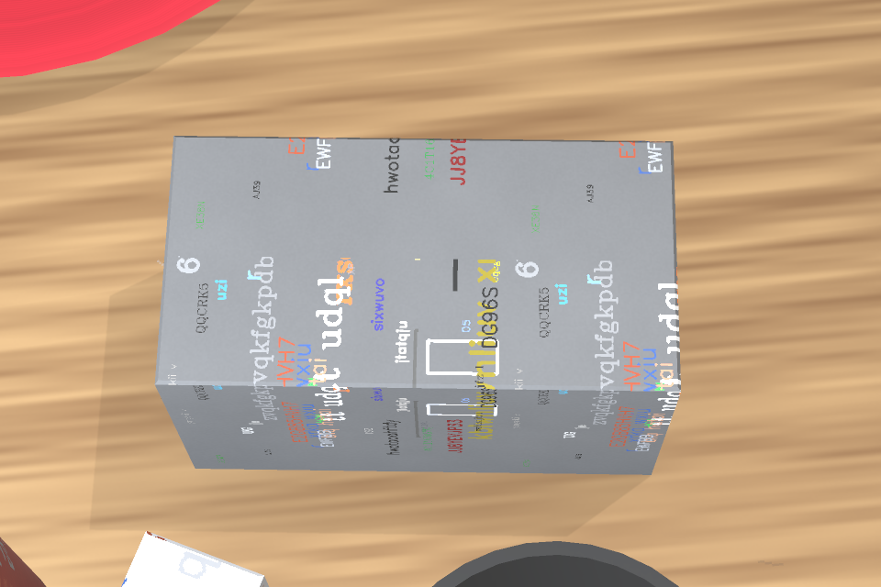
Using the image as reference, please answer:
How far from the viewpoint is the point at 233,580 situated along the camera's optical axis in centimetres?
43.1

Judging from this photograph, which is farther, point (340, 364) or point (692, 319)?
point (692, 319)

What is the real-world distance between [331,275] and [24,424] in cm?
11.5

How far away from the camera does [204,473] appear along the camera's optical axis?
498 millimetres

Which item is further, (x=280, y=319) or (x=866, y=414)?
(x=866, y=414)

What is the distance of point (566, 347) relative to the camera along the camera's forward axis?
43.3 centimetres

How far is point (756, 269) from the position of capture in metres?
0.518

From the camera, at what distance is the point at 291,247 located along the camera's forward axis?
44.3cm

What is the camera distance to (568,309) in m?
0.436

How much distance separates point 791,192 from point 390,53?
12.2cm

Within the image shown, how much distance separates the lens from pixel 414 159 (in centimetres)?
45.1

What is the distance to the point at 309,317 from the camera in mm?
436

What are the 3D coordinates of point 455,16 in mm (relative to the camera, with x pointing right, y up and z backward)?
(4, 82, -548)

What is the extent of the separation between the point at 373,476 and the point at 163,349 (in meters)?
0.087

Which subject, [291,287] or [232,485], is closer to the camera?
[291,287]

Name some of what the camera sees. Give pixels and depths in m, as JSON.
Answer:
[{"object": "box", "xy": [420, 304], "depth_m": 0.437}]

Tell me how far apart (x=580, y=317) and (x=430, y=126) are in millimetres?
118

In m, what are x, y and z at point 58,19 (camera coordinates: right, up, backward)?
(-0.109, 0.078, -0.532)
